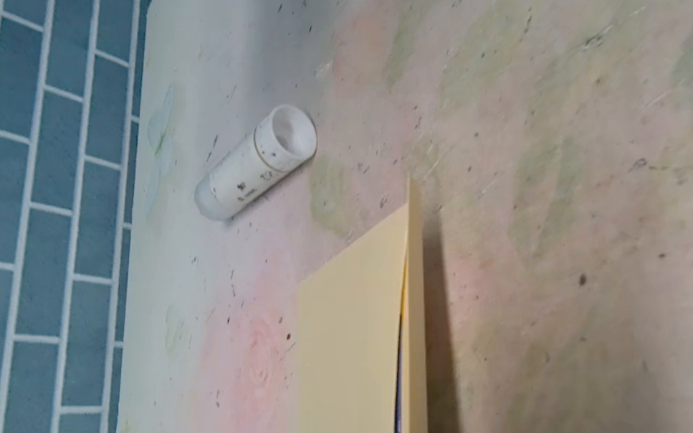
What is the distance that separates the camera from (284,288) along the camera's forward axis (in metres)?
0.25

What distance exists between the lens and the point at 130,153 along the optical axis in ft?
2.00

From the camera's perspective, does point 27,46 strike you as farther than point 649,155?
Yes

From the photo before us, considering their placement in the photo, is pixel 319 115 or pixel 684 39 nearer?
pixel 684 39

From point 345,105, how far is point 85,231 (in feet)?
1.38

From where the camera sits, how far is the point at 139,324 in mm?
468

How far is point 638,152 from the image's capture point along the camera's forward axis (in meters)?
0.11

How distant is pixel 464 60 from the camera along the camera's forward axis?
6.85 inches

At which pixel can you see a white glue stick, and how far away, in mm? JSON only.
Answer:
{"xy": [257, 164], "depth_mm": 254}

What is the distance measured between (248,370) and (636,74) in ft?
0.74

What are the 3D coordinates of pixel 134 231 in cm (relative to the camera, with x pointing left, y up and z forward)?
(21.4, -2.1, 53.4)

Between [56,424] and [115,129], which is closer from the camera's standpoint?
[56,424]

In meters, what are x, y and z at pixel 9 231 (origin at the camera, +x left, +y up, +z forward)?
(0.318, -0.019, 0.514)

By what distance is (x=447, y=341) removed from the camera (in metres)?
0.15

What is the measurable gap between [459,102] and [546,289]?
2.89 inches

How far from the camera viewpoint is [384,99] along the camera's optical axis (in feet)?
0.69

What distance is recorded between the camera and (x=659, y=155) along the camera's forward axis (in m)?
0.11

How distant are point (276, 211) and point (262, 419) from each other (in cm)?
10.3
